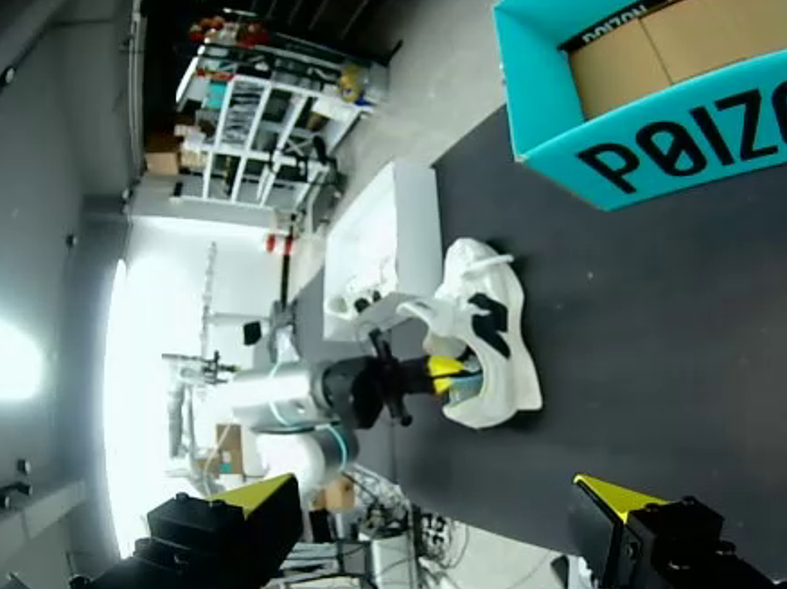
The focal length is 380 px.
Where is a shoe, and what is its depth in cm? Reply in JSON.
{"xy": [473, 311], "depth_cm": 50.0}
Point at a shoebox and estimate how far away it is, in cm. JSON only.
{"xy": [696, 81], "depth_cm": 17.2}
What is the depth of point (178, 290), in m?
4.144
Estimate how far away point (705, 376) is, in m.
0.309
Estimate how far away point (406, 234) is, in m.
0.655
